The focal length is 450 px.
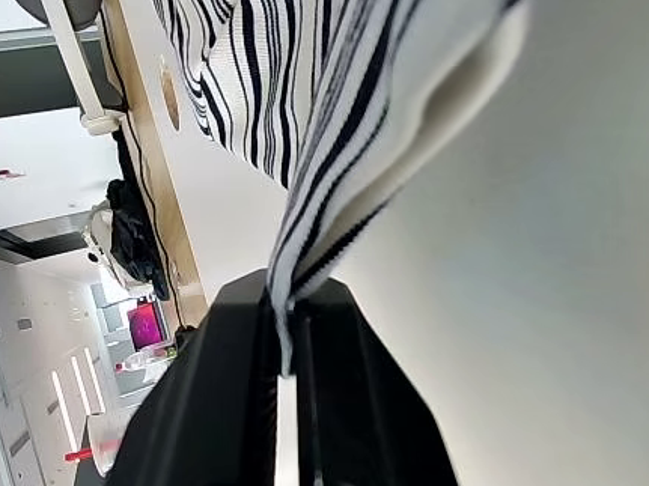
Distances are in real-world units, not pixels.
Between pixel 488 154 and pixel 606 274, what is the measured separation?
1.09 inches

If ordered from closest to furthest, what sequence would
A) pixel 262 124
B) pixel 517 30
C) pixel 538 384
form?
pixel 517 30 < pixel 538 384 < pixel 262 124

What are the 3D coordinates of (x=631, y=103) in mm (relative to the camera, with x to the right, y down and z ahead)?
(42, -19, 66)

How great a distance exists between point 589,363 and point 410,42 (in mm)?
63

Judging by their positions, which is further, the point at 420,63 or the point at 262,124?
the point at 262,124

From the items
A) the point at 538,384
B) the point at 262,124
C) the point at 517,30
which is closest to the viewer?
the point at 517,30

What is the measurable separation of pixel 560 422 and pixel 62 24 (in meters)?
0.72

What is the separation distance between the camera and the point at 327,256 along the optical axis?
0.272 feet

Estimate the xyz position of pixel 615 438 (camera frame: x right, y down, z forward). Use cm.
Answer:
(5.1, 3.4, 8.2)

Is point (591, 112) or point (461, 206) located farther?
point (461, 206)

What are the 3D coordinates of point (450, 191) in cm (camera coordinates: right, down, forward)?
(2.7, -1.1, 10.0)

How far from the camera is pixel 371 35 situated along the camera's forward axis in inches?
2.85

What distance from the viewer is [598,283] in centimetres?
7.8

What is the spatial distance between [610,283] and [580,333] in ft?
0.04

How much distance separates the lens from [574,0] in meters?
0.06

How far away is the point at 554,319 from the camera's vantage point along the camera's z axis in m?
0.09

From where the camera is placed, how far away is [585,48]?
64mm

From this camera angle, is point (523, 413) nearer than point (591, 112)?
No

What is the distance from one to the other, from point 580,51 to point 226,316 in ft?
0.21

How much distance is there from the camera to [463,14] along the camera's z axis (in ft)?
0.21

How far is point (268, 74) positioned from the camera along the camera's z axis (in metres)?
0.15

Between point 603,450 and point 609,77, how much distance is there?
6.4 cm

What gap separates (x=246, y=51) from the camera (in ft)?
0.50
